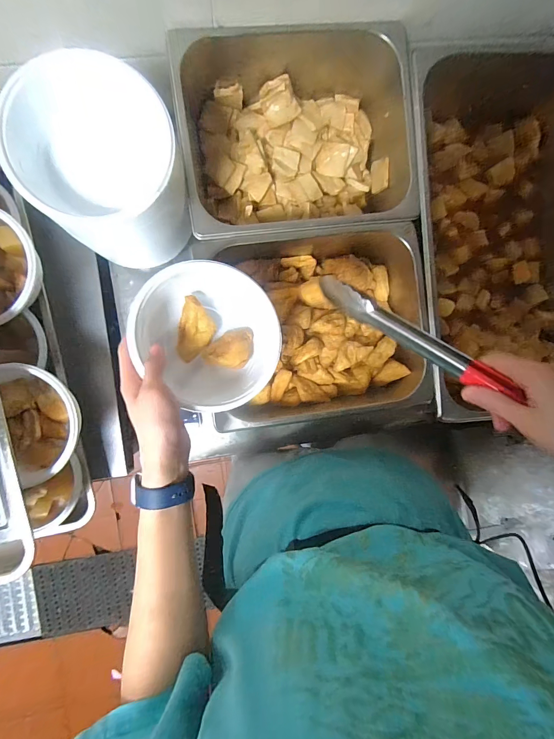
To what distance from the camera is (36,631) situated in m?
1.432

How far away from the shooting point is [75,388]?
2.057 ft

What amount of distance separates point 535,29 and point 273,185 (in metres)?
0.469

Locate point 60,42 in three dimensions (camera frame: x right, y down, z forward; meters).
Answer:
(-0.342, -0.515, 0.545)

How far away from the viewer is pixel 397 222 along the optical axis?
495 mm

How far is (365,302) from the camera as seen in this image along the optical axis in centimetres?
38.2

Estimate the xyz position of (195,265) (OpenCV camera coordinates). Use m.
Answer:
(-0.096, -0.121, 0.404)

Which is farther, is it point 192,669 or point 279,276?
point 279,276

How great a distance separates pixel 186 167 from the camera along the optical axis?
1.479 ft

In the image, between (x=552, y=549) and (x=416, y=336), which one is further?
(x=552, y=549)

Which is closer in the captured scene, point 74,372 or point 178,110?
point 178,110

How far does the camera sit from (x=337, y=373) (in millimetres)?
548

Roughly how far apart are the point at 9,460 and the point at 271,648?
383 mm

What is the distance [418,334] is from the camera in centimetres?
36.6

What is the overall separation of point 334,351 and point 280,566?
0.320m

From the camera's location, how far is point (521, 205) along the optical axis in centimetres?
62.9

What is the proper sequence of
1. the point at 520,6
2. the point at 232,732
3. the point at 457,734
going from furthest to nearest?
1. the point at 520,6
2. the point at 232,732
3. the point at 457,734

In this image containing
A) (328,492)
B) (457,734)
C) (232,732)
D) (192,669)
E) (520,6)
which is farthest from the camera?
(520,6)

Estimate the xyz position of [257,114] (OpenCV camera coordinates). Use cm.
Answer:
(-3.2, -41.9, 56.8)

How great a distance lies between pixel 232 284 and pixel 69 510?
0.443 m

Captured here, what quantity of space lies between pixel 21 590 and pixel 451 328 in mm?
1941

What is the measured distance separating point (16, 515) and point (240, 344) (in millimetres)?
374

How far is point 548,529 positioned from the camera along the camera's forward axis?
1.817 ft
